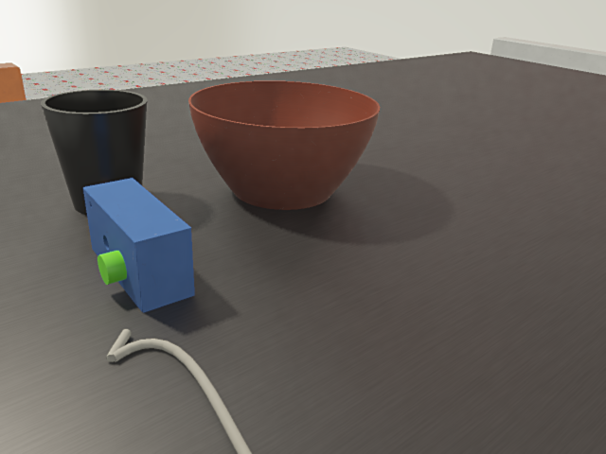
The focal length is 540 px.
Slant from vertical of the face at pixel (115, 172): 8 degrees
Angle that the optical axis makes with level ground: 27 degrees
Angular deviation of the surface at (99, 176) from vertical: 8 degrees
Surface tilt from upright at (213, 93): 7 degrees
